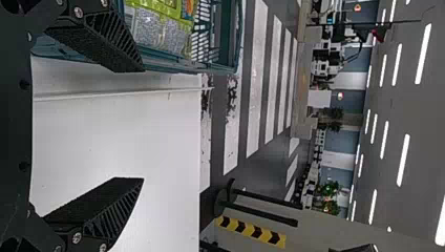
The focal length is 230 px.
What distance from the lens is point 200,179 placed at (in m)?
2.218

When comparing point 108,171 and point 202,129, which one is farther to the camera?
point 202,129

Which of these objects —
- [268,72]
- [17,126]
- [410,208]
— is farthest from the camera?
[410,208]

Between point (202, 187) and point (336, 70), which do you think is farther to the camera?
point (336, 70)

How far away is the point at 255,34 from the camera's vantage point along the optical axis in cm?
311.4

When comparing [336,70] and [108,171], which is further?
[336,70]

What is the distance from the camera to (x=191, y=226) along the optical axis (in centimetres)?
68.4

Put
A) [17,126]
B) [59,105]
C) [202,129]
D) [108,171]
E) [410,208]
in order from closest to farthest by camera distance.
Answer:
[17,126]
[59,105]
[108,171]
[202,129]
[410,208]

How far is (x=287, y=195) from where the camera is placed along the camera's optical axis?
25.140 ft

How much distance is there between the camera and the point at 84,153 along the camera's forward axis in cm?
36.5

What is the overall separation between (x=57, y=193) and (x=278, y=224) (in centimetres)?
270.1

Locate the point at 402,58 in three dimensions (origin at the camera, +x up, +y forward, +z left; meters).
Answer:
(1.925, 6.500, -5.187)

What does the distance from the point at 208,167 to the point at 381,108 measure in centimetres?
872.1

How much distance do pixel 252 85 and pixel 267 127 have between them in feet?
3.917

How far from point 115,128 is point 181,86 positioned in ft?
0.666

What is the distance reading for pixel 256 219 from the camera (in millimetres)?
2682

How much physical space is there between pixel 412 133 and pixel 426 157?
106.2 cm

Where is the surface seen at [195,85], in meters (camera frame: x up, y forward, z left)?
(0.106, 0.613, 0.072)

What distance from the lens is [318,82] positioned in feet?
31.745

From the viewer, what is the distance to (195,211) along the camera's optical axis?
699 mm

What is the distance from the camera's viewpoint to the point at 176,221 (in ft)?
2.019

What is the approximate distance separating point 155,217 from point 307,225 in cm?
258.1

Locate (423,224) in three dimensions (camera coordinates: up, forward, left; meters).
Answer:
(-1.699, 3.863, -3.433)
